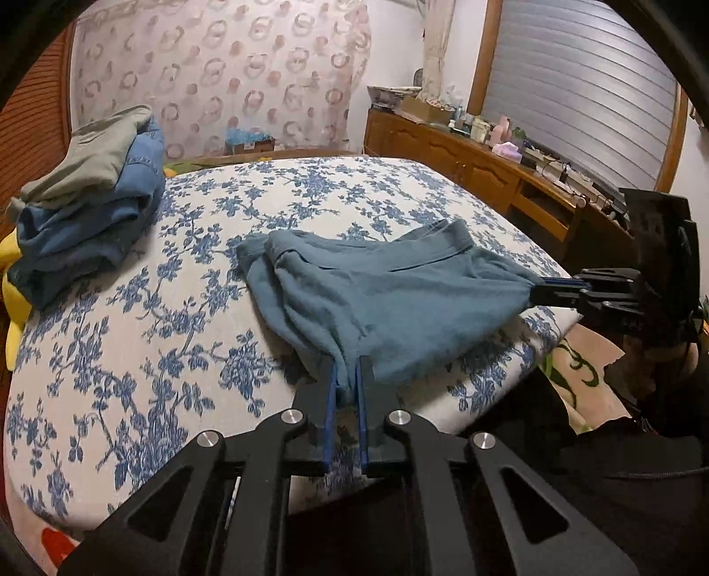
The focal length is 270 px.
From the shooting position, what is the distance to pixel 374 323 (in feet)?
0.50

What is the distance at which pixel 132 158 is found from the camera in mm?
183

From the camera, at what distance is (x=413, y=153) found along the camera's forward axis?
1.72m

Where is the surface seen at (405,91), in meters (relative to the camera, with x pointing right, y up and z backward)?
(0.458, 1.648, -1.692)

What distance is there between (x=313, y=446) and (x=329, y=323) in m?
0.08

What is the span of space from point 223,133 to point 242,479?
7.195 ft

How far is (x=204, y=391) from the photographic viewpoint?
14.4 cm

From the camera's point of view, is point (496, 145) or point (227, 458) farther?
point (496, 145)

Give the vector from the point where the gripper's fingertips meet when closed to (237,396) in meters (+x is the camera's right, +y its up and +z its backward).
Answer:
(-0.065, -0.023, -0.016)

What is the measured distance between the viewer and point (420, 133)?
1.60 m

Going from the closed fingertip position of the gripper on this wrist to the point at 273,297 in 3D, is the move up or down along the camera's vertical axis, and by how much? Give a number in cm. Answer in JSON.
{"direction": "up", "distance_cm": 3.5}

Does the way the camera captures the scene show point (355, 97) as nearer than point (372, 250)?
No

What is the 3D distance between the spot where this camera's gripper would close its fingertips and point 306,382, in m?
0.04

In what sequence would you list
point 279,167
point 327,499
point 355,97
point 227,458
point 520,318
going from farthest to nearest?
point 355,97
point 279,167
point 520,318
point 327,499
point 227,458

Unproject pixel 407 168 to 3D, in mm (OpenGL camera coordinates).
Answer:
(121, 265, -509)

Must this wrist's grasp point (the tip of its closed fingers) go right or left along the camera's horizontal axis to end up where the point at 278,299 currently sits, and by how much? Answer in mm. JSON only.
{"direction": "left", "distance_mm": 46}

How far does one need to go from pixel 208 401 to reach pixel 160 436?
0.04 meters

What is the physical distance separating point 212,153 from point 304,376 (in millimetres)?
2129

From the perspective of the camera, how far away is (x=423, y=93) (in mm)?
1694

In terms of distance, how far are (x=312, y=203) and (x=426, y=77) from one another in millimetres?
2202

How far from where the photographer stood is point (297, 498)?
11.2 centimetres

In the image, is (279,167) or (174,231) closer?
(174,231)

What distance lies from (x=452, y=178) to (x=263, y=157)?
1120 mm

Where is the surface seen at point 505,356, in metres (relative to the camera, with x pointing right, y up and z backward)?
(0.128, -0.047, -0.193)

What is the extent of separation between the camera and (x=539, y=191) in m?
1.12

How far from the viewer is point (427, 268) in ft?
0.71

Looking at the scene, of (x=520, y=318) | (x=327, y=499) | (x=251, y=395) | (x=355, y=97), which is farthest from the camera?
(x=355, y=97)
